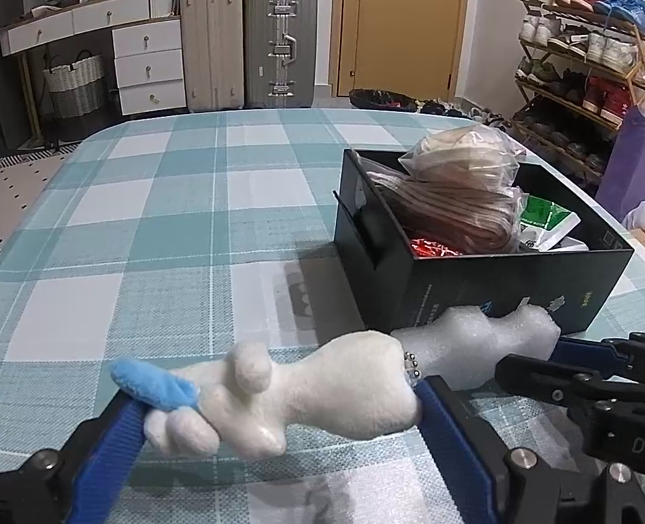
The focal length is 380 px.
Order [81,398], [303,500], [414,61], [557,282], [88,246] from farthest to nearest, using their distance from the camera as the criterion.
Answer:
[414,61]
[88,246]
[557,282]
[81,398]
[303,500]

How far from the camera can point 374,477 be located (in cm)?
14.8

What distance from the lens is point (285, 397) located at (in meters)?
0.110

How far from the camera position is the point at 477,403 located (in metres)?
0.182

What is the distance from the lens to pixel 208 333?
20.4cm

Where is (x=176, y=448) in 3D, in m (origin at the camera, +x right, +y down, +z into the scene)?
(-0.040, 0.052, 0.091)

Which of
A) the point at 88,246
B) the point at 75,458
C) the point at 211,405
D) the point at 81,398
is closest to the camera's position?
the point at 75,458

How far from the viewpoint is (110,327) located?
7.76 inches

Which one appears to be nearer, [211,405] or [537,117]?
[211,405]

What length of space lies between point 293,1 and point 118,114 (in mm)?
1117

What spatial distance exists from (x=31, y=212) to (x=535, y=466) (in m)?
0.412

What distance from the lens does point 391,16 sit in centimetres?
205.0

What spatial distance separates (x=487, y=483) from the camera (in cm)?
6.8

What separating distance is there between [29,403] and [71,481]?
0.140 meters

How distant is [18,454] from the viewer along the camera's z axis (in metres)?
0.122

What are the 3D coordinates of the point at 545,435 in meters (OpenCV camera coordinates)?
(0.126, 0.093, 0.166)

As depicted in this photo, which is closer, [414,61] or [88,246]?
[88,246]

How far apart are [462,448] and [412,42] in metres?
2.673

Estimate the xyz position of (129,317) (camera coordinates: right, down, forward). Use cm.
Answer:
(-11.6, 3.3, 20.5)

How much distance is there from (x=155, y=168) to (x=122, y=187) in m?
0.049

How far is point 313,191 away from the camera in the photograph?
0.348 meters

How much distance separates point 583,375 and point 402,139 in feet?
1.406

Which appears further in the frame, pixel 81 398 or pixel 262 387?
pixel 81 398
